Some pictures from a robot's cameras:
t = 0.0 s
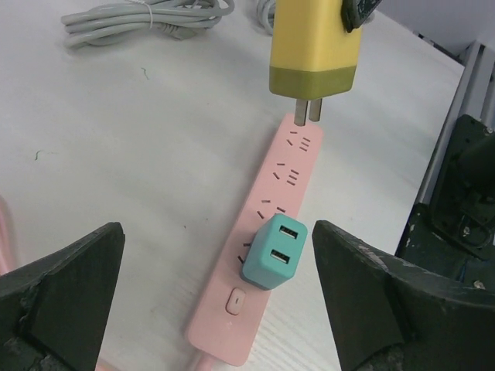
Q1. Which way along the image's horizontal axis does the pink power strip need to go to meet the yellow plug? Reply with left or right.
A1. Right

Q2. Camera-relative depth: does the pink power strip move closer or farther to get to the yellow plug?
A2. Closer

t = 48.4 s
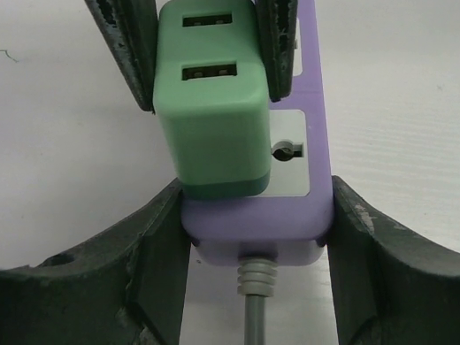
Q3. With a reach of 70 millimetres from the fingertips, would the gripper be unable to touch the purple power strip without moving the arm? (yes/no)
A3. No

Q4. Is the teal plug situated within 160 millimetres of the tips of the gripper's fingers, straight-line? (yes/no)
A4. Yes

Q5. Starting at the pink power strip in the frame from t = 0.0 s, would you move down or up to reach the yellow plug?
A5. Up

